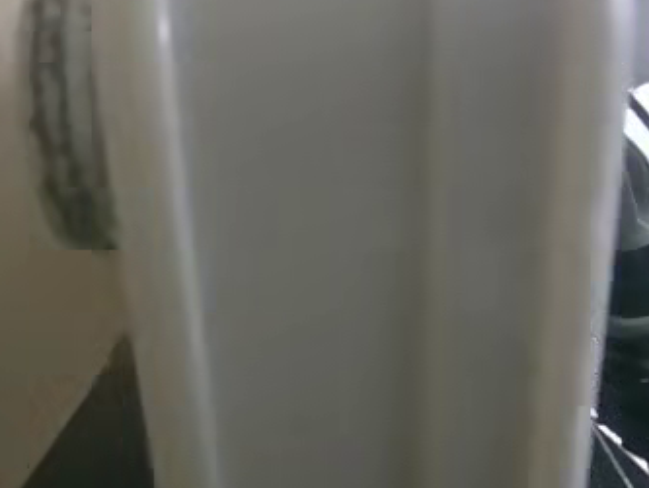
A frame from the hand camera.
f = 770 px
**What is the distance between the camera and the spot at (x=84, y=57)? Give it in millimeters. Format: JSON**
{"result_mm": 58}

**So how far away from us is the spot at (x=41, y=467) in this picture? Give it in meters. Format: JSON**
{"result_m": 0.06}

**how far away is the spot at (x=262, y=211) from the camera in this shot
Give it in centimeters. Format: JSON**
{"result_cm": 6}

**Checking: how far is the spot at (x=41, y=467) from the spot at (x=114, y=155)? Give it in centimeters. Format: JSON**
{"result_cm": 3}

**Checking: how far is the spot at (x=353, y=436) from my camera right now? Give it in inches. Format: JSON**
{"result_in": 2}

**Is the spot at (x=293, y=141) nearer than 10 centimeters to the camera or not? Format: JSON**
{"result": true}

